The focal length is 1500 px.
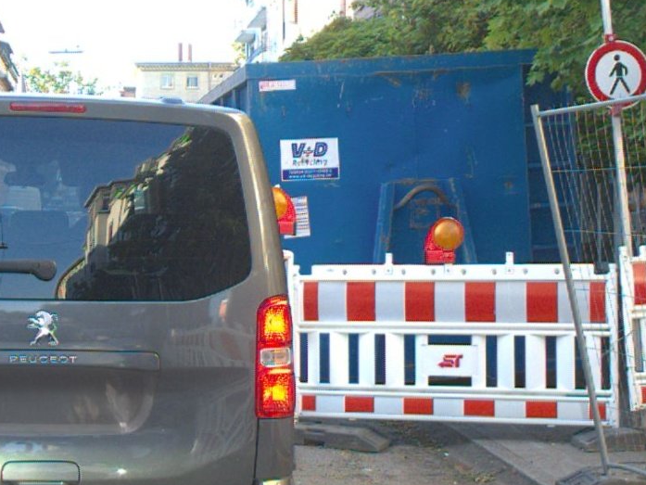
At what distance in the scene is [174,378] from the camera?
16.6 ft

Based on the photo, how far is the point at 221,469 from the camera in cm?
506

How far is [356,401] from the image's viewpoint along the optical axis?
10075 millimetres

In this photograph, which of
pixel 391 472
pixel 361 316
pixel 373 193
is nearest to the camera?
pixel 391 472

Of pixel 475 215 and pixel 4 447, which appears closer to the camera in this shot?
pixel 4 447

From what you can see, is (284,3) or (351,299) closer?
(351,299)

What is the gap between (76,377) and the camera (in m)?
4.98

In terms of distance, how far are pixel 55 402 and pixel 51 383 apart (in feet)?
0.23

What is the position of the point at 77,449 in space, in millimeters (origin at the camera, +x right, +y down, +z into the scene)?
(-816, 654, 4938)

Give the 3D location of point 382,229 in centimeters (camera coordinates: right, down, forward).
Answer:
(44, -10, 1139)

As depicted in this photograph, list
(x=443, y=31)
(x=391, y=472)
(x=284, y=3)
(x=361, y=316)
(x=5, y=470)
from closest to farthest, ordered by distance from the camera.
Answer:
(x=5, y=470) → (x=391, y=472) → (x=361, y=316) → (x=443, y=31) → (x=284, y=3)

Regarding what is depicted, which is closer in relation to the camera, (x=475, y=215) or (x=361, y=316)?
(x=361, y=316)

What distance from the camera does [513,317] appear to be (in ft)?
32.3

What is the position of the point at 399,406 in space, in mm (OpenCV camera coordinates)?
(493, 1030, 10001)

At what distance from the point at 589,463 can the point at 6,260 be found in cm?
502

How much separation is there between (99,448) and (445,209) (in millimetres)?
6868

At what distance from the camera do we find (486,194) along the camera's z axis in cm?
1164

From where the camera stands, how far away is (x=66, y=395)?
16.1 ft

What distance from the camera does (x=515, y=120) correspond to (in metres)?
11.7

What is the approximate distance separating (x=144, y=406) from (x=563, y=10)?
25.5 feet

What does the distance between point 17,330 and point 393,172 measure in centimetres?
682

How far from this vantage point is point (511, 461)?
929 centimetres

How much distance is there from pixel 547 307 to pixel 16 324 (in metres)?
5.45
